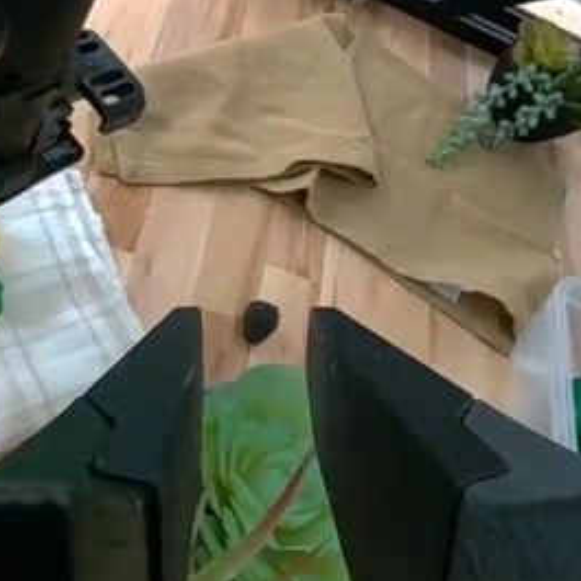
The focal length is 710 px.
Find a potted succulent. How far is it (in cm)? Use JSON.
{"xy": [560, 90], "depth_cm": 61.4}
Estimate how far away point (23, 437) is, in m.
0.349
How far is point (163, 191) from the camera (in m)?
0.491
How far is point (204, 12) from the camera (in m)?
0.606
